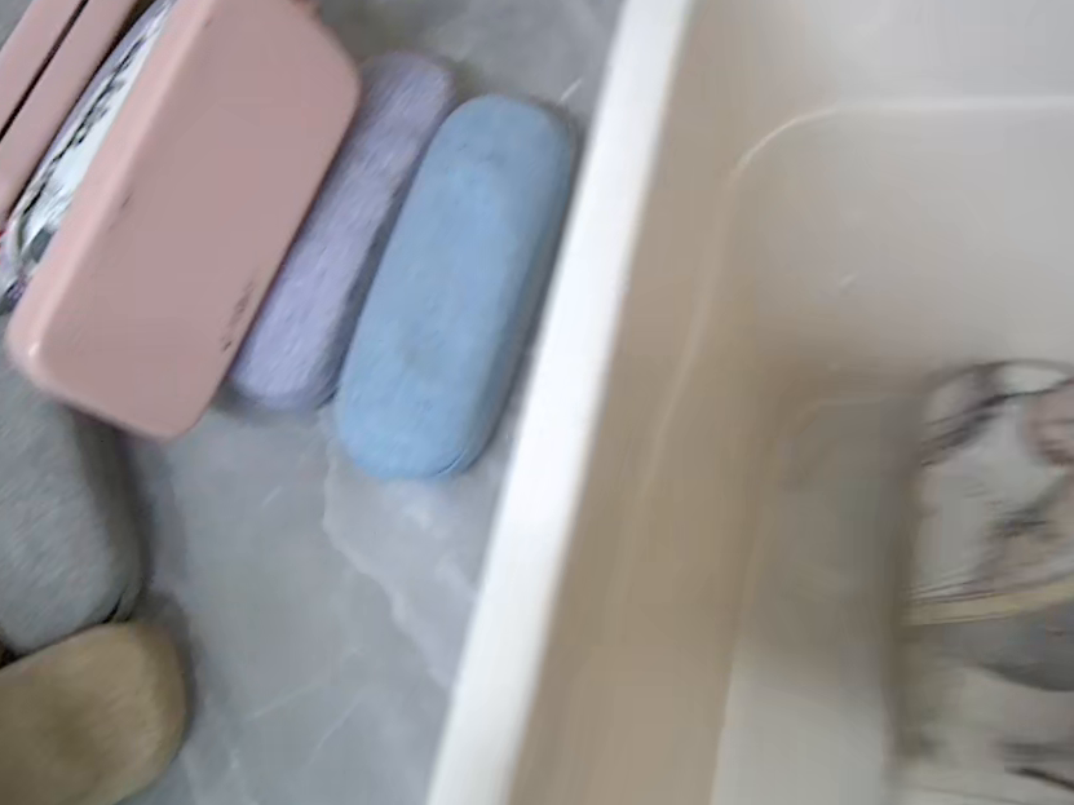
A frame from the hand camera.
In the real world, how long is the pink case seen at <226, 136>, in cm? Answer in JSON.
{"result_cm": 16.3}
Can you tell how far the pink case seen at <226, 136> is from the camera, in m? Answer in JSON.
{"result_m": 0.324}
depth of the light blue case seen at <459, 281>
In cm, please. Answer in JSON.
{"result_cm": 34.0}
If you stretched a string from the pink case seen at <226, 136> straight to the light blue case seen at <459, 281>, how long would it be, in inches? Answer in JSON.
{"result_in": 3.9}
